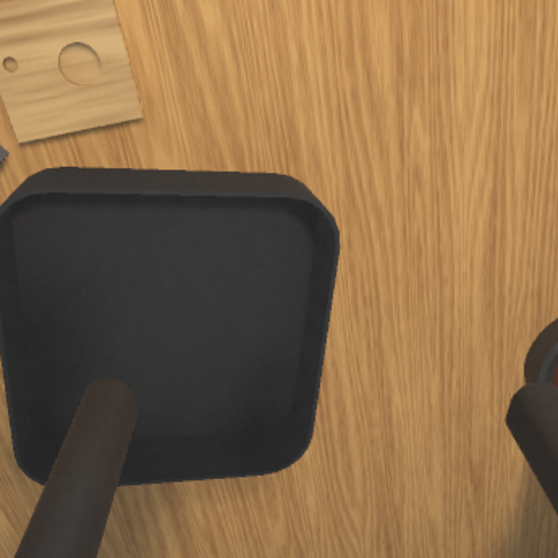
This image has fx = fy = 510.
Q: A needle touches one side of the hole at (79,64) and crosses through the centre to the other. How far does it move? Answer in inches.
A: 0.8 in.
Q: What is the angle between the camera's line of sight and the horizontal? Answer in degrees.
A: 61 degrees.
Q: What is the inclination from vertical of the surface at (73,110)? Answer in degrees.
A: 90 degrees.
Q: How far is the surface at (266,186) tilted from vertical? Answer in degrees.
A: 2 degrees.
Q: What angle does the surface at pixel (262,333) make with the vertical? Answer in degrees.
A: 90 degrees.
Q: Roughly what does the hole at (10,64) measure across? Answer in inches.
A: 0.3 in.
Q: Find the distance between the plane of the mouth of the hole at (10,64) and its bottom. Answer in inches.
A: 0.2 in.
